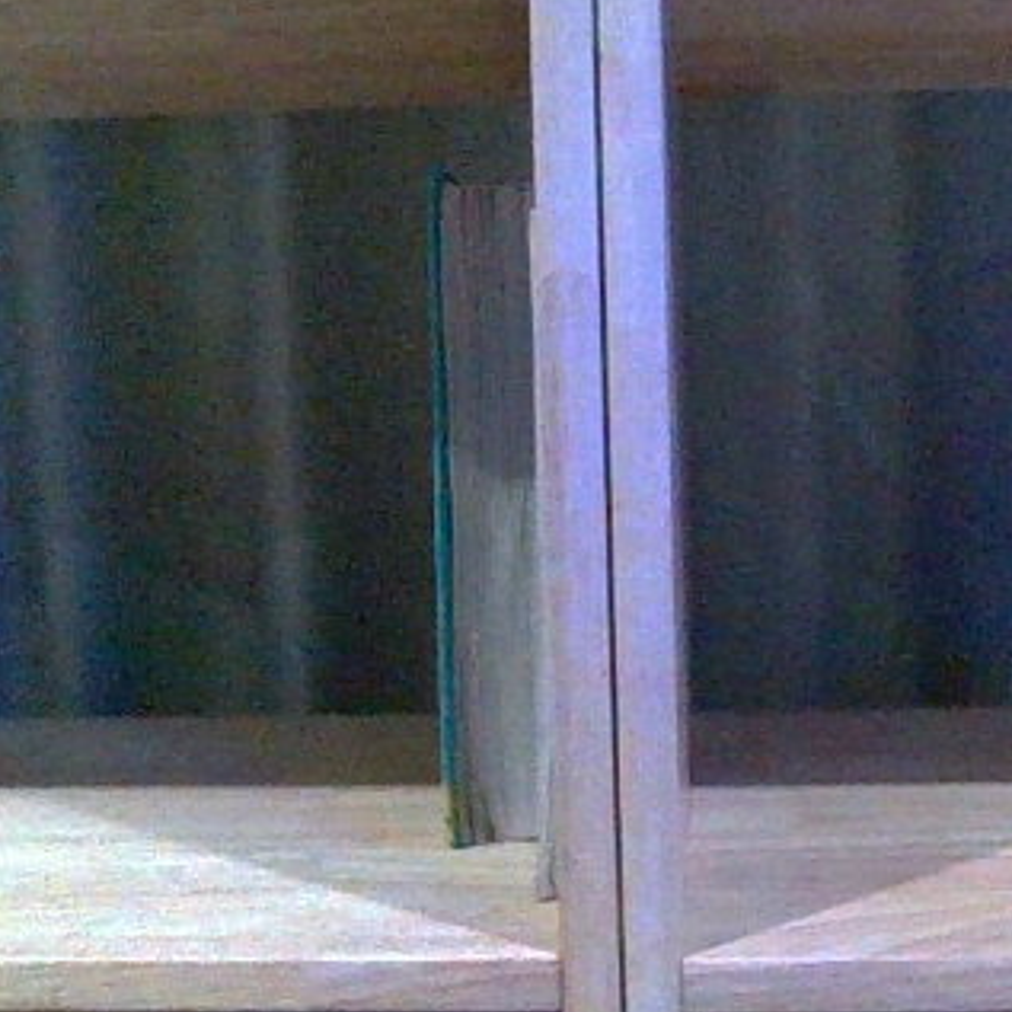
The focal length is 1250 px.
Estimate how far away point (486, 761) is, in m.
0.480
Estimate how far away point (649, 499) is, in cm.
37.2
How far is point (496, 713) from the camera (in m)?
0.477
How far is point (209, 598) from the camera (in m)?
0.839
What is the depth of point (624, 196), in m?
0.362
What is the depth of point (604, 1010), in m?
0.383
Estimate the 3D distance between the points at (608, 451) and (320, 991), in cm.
18.9
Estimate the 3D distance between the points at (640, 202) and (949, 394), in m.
0.401
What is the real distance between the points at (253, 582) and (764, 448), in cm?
34.6
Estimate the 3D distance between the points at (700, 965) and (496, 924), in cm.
7.5
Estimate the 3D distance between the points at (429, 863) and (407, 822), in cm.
2.4
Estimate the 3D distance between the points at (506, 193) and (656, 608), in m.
0.170
